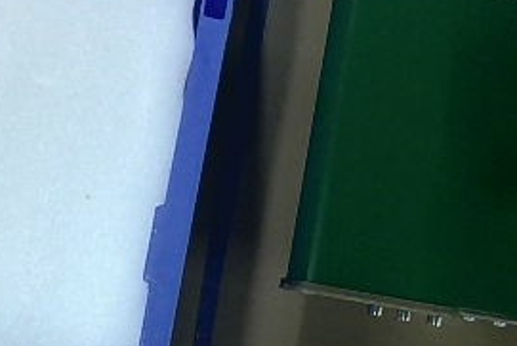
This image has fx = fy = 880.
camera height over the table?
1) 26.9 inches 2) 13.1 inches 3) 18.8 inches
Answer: 3) 18.8 inches
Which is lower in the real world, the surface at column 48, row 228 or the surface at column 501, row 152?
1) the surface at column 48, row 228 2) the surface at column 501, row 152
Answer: 1) the surface at column 48, row 228
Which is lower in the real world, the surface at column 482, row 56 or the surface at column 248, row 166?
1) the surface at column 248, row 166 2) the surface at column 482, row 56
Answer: 1) the surface at column 248, row 166
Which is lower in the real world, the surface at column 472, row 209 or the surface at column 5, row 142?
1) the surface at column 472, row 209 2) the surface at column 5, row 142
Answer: 2) the surface at column 5, row 142
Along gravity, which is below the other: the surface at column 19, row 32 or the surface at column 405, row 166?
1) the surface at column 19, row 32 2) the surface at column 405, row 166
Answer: 1) the surface at column 19, row 32
